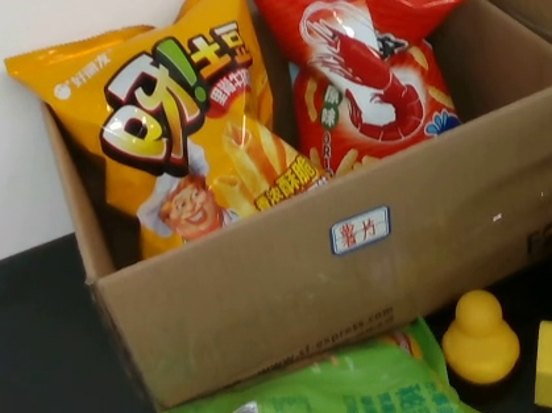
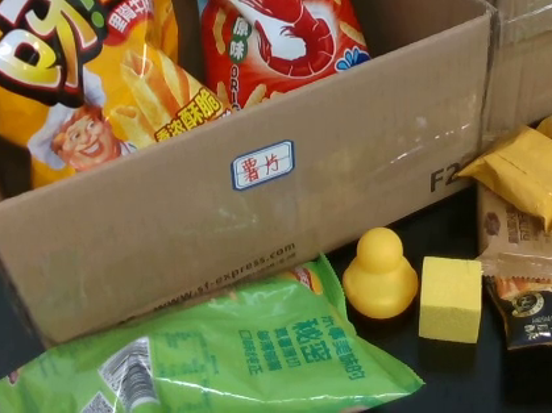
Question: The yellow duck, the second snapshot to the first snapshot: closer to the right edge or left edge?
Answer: right edge

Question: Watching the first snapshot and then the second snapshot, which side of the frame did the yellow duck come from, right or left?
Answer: right

